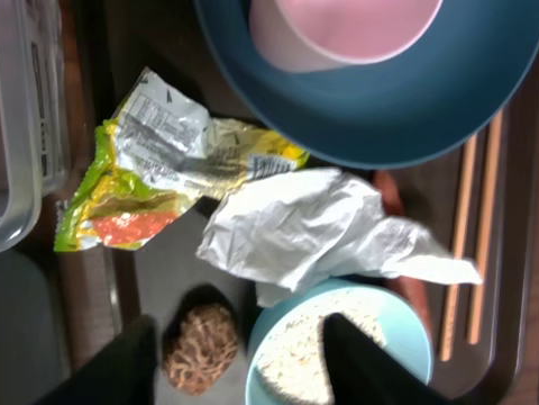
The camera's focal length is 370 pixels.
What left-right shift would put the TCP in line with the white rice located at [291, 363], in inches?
right: 1.4 inches
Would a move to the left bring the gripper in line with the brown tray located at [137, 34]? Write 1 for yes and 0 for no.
1
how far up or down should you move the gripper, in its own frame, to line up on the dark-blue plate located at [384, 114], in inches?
up: 0.8 inches
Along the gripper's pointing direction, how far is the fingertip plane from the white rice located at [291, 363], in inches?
4.1 inches
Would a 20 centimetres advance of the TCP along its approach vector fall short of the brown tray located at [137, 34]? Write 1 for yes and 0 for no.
0
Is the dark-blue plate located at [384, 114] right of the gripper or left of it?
right
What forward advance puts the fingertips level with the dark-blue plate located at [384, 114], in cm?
16.2 centimetres
